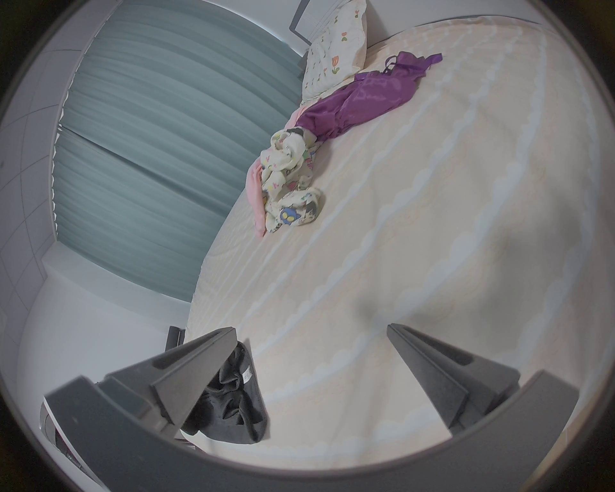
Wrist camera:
camera range to the point at (221, 121): 1095mm.
farther object (the point at (192, 156) | the point at (409, 136)): The point at (192, 156).
farthest of the point at (267, 133) and the point at (405, 140): The point at (267, 133).
